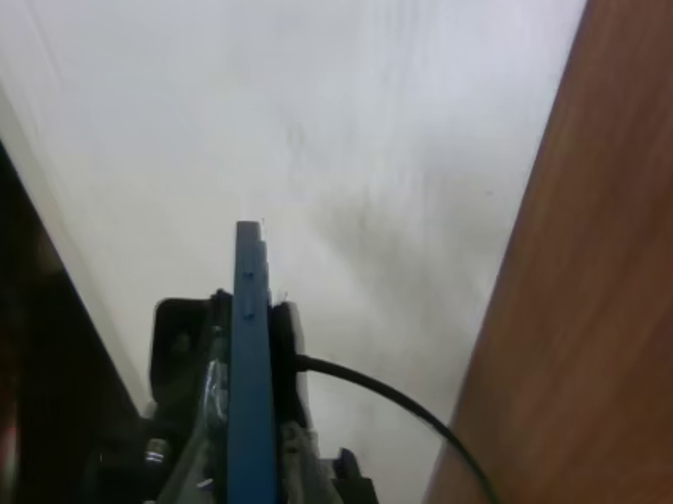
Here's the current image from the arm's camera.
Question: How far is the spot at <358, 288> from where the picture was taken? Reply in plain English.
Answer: The depth is 48.9cm.

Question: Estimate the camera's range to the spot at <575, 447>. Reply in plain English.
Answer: It's about 49.6cm away.

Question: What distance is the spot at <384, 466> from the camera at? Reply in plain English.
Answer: 78.1cm.

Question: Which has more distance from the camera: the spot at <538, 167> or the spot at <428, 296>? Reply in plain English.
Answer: The spot at <428, 296>, I'd say.

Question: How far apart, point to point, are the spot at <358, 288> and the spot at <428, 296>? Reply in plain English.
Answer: Best guess: 8.5cm.

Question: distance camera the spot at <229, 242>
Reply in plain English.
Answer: Looks like 40.1cm.

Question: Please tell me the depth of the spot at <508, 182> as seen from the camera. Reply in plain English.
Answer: 45.8cm or so.

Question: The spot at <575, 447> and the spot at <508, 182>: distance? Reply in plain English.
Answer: ~24.8cm

